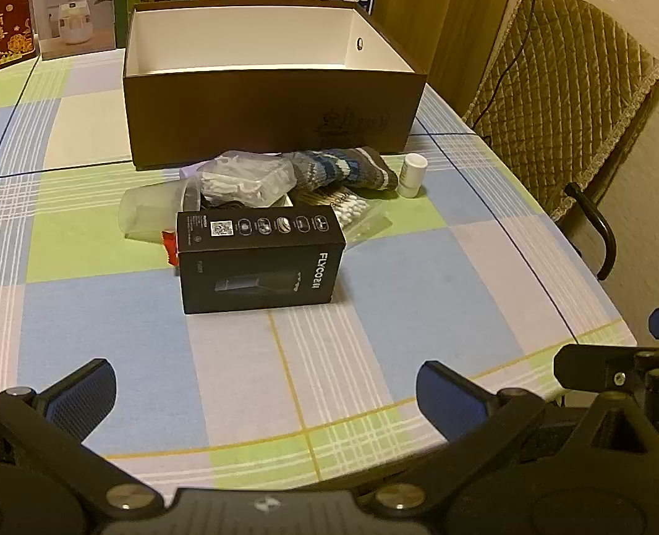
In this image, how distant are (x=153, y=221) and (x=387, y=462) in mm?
295

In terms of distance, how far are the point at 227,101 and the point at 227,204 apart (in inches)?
4.70

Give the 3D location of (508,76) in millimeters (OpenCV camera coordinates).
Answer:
(466, -471, 1034)

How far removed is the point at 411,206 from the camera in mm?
524

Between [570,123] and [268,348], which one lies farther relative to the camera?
[570,123]

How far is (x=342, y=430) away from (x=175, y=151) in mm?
347

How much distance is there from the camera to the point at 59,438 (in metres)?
0.069

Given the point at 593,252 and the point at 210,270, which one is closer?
the point at 210,270

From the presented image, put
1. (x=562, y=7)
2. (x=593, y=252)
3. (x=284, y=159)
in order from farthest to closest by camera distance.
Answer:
(x=593, y=252) > (x=562, y=7) > (x=284, y=159)

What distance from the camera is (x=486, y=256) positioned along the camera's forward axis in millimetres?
490

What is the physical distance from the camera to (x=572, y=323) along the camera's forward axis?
447 millimetres

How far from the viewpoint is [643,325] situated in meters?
0.909

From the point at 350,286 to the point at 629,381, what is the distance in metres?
0.301

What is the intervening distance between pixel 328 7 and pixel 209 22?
0.605ft

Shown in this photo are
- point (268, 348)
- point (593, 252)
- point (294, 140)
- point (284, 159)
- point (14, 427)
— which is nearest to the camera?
point (14, 427)

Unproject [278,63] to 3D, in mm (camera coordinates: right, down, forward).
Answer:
(-76, -329, 688)

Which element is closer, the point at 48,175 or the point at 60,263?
the point at 60,263

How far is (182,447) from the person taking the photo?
0.300 m

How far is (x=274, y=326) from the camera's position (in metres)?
0.384

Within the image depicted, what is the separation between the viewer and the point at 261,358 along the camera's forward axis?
36.1cm

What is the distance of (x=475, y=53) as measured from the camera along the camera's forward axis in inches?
44.86

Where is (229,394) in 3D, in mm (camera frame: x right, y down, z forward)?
(-74, 97, 335)

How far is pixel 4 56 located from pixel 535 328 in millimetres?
869
